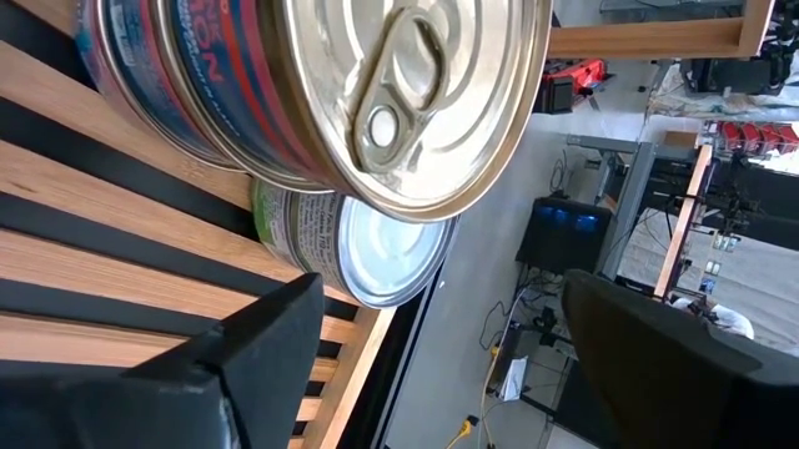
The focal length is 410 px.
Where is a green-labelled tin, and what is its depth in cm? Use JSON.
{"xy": [337, 237], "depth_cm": 15.9}
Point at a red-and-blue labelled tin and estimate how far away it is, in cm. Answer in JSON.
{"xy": [362, 86], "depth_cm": 7.3}
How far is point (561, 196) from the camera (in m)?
2.922
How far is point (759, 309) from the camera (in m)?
3.328
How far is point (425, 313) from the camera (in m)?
0.323
